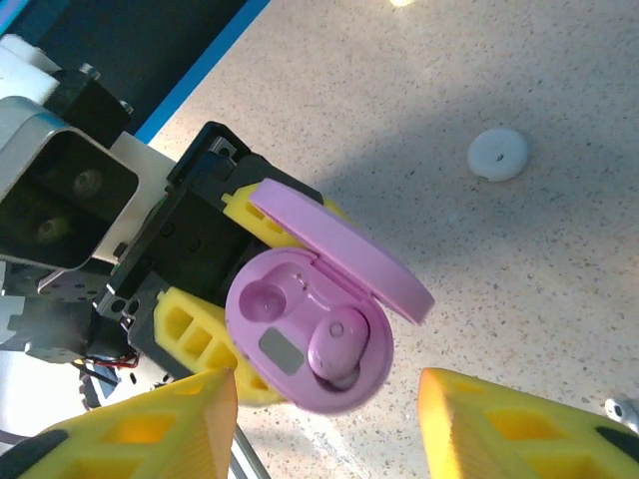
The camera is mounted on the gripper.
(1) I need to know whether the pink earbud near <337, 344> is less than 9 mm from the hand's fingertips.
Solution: no
